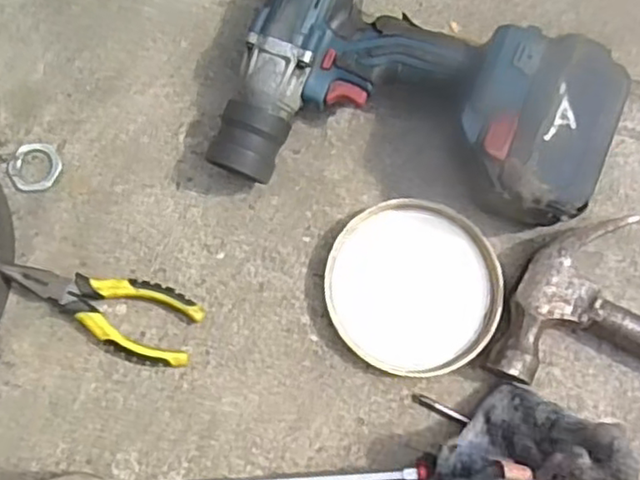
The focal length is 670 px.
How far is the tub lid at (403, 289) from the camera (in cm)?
49.1
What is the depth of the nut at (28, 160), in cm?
52.7
